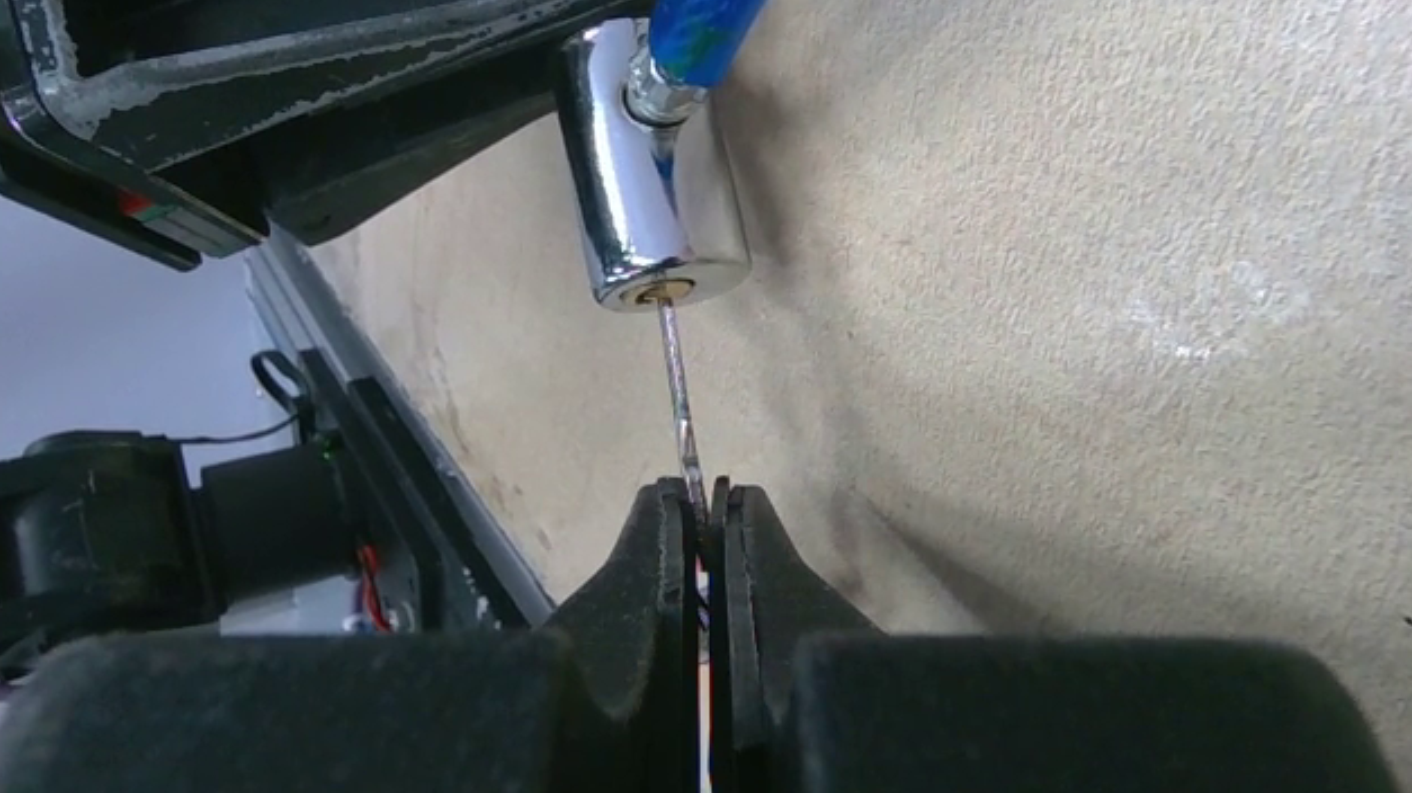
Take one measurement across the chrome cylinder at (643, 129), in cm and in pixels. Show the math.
Actual size ~ 4.3 cm
Edges: (623, 20), (676, 304)
Size in the image = sqrt((676 - 623)**2 + (304 - 20)**2) = 289 px
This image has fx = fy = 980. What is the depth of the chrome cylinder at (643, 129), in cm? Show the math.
Depth = focal length * actual size / size in the image = 980 * 4.3 / 289 = 14.6 cm
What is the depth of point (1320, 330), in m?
0.091
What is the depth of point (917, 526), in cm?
14.4
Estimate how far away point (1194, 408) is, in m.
0.103
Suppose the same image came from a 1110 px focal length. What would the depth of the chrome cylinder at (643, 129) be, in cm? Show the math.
Depth = focal length * actual size / size in the image = 1110 * 4.3 / 289 = 16.5 cm
